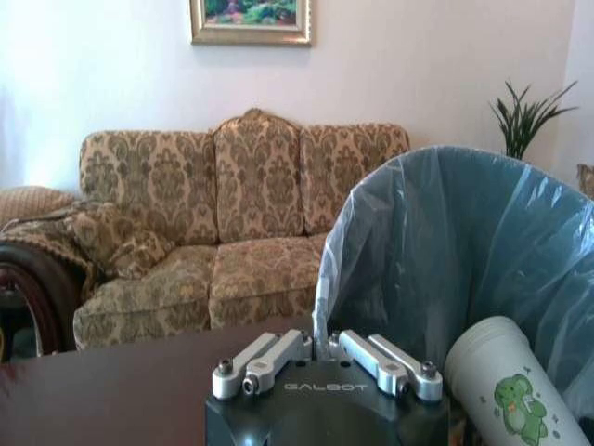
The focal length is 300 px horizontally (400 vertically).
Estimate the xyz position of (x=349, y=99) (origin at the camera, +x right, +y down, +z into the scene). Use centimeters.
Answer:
(36.1, -69.7, 222.4)

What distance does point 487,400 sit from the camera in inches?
9.05

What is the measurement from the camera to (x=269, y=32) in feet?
6.694

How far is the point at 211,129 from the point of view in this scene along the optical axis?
81.75 inches

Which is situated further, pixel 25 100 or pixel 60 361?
pixel 25 100

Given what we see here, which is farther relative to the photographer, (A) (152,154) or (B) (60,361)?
(A) (152,154)

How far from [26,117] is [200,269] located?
4.723 ft

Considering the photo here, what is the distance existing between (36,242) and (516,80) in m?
3.242

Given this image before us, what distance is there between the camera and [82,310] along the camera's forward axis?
1.218 m

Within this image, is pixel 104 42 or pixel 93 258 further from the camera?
pixel 104 42

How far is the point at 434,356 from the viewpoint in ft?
0.834

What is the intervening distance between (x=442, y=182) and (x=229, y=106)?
79.92 inches

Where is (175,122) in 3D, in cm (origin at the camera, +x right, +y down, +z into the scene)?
(-84.1, -52.3, 202.9)

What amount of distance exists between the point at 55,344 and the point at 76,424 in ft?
2.532

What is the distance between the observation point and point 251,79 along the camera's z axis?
2.076m

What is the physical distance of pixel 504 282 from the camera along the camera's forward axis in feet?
0.807

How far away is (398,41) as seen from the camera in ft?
7.298

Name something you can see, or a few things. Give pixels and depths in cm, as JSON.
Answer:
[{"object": "cup", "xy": [505, 395], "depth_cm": 22.2}, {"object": "bag", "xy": [435, 252], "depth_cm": 23.4}]
